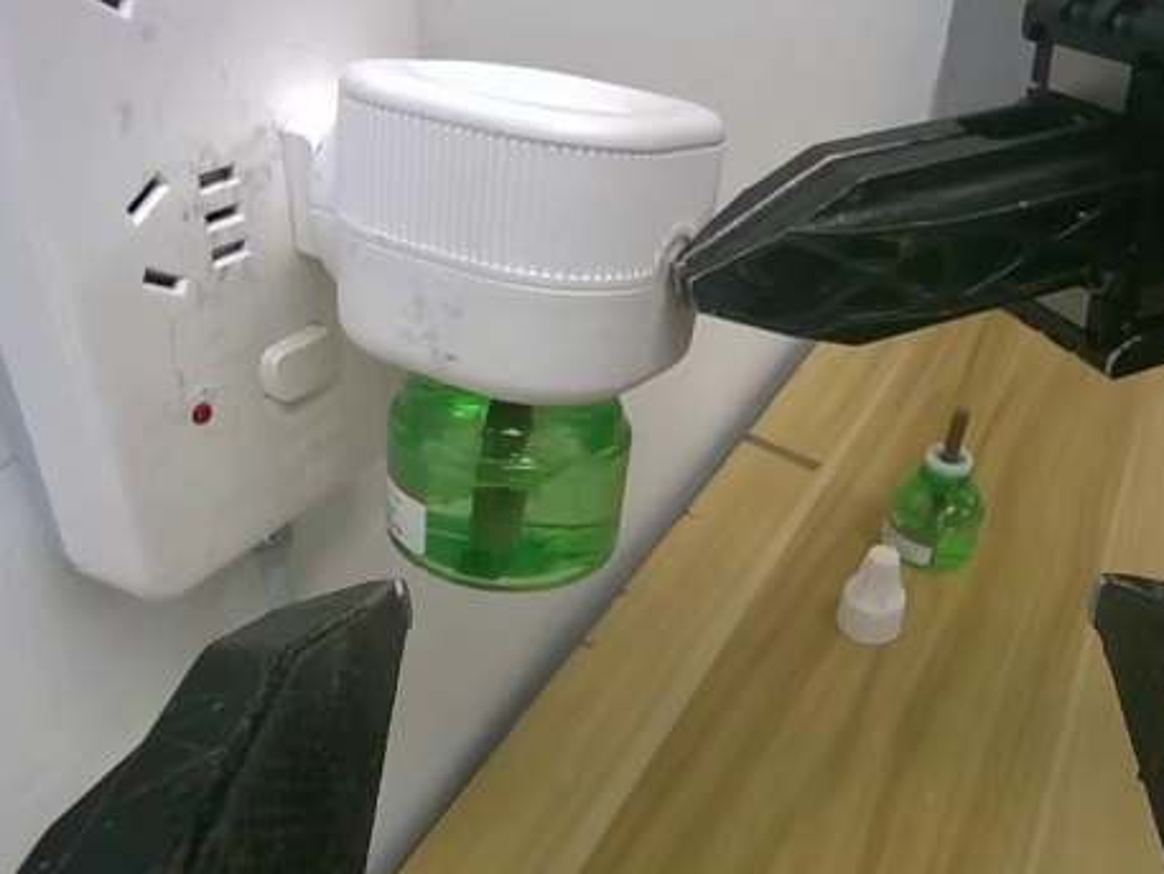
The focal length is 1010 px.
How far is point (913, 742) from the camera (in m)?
0.388
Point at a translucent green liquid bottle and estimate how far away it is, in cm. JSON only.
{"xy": [505, 490], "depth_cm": 16.8}
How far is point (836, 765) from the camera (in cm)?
37.9
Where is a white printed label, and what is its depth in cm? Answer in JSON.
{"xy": [408, 515], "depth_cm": 17.7}
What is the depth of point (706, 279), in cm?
13.6
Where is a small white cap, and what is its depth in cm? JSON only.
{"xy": [872, 597], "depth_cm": 41.7}
